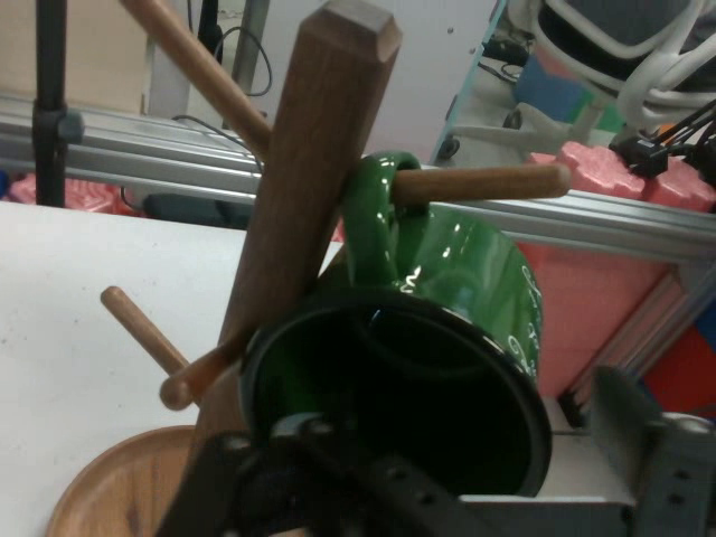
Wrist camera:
<question>Distance of the spot at pixel (191, 158) from the lens in centimetres? A rough figure will do.</question>
<answer>about 78cm</answer>
<question>Guess how far the peg at pixel (481, 182) is from the lens. Give it in centimetres. A rough figure will do.</question>
<answer>about 18cm</answer>
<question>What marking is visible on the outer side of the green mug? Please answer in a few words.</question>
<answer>White writing</answer>
<question>How much distance separates the camera from the spot at pixel (606, 292) in centimetres? A rough figure will do.</question>
<answer>about 119cm</answer>
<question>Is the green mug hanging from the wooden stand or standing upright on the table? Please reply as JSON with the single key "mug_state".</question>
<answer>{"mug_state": "hanging"}</answer>
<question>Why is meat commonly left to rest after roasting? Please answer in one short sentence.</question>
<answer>Resting helps the meat retain its juices when it is carved.</answer>
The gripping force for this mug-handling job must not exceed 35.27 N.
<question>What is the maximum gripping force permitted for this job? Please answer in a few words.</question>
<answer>35.27 N</answer>
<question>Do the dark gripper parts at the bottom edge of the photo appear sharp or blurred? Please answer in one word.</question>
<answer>Blurred</answer>
<question>Could you work out the distance between the spot at pixel (606, 292) and the spot at pixel (135, 370) in centimetres? A rough figure will do.</question>
<answer>about 93cm</answer>
